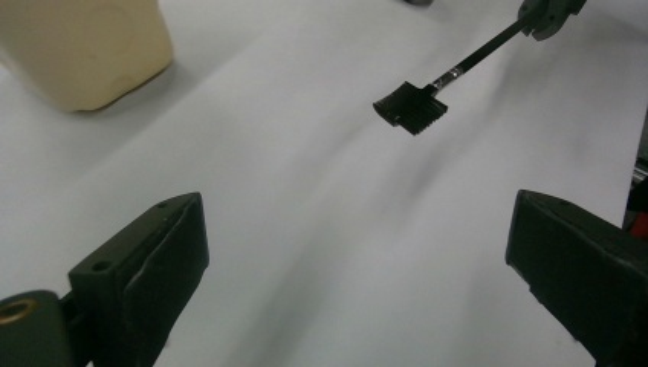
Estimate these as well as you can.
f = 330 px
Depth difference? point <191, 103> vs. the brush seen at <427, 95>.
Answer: 0.062 meters
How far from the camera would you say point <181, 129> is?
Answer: 0.204 meters
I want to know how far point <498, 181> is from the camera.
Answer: 0.207 meters
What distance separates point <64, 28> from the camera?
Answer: 0.157 meters
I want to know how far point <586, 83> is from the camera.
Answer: 0.267 meters
